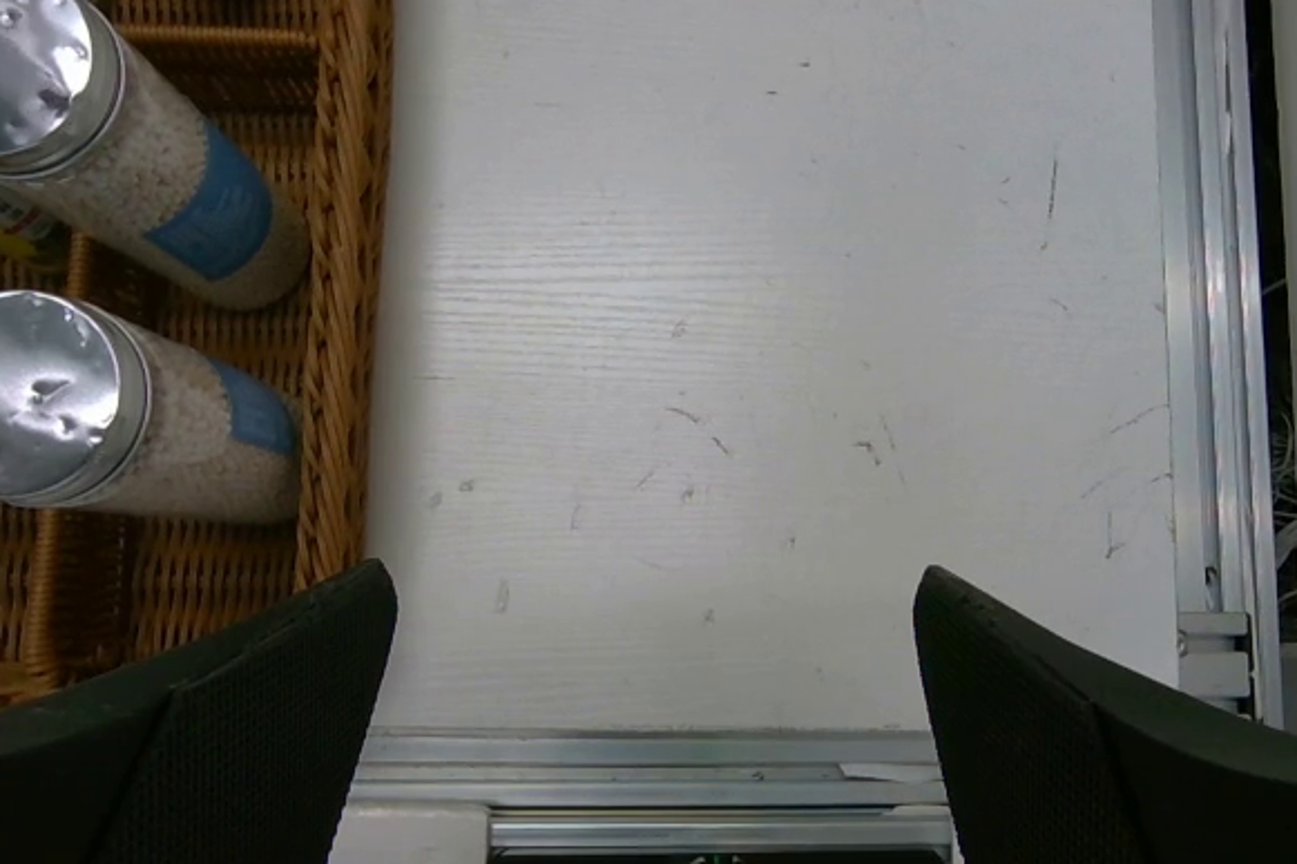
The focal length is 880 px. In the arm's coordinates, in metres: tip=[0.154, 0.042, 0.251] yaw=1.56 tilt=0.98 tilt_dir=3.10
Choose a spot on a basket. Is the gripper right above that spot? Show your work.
Basket: pixel (79, 592)
Going straight down, the gripper lands at: (651, 578)
Gap right in the image ≈ -0.222 m
Gap up in the image ≈ -0.007 m
Image right, in the arm's axes = (cos(yaw), sin(yaw)) = (cos(1.56), sin(1.56)) = (0.011, 1.000)
Image up, in the arm's axes = (-sin(yaw), cos(yaw)) = (-1.000, 0.011)
Move = gap right × image right + gap up × image up = -0.222 × (0.011, 1.000) + (-0.007) × (-1.000, 0.011) = (0.005, -0.222) m
Goal = tip + move = (0.154, 0.042) + (0.005, -0.222) = (0.159, -0.180) m
Length of the move = √(0.005² + (-0.222)²) = 0.222 m
Lined up (within 0.02 m)? 0.222 ≥ 0.02, so no
